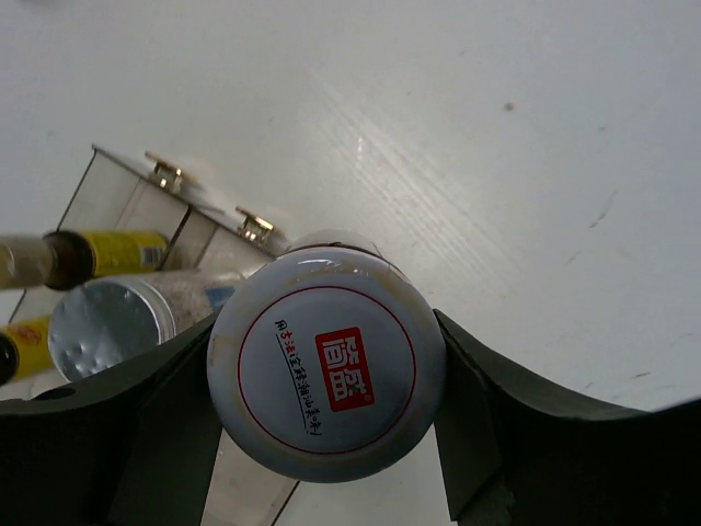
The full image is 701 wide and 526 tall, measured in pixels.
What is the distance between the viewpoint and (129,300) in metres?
0.20

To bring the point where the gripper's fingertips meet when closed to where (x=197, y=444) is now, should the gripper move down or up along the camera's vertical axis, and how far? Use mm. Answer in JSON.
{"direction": "down", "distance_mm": 27}

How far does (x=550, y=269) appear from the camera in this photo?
0.34 m

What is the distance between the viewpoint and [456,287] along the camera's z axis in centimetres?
34.0

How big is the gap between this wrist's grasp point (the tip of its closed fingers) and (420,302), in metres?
0.05

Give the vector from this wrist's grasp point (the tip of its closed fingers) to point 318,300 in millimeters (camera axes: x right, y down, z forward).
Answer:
(-1, -9, -47)

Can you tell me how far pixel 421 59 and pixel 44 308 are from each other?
375 millimetres

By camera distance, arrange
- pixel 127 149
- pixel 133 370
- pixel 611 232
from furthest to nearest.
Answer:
pixel 127 149 → pixel 611 232 → pixel 133 370

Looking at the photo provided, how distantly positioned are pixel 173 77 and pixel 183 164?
0.07 meters

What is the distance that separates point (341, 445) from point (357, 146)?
0.27 meters

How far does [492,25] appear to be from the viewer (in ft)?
1.08

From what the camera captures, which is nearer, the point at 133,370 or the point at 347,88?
the point at 133,370

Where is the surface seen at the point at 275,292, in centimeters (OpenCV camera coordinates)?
(-1.8, 0.5, 10.3)

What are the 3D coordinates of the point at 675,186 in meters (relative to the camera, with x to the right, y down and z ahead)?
(0.250, -0.064, 0.326)

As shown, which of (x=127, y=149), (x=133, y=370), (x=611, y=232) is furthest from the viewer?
(x=127, y=149)

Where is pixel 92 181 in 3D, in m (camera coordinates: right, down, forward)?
(-0.217, -0.074, 0.356)

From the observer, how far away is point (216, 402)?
107 millimetres

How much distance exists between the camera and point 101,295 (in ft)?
0.66

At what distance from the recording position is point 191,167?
0.35 metres

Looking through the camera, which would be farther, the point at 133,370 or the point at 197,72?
the point at 197,72

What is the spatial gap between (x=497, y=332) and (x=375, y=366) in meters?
0.26

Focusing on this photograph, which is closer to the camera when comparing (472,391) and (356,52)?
(472,391)

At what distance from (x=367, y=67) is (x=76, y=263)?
0.25 meters

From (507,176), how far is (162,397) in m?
0.31

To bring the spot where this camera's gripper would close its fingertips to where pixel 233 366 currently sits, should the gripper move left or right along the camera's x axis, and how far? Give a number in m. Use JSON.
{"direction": "left", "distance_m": 0.022}

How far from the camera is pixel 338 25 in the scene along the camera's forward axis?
33.8 centimetres

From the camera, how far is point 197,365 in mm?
105
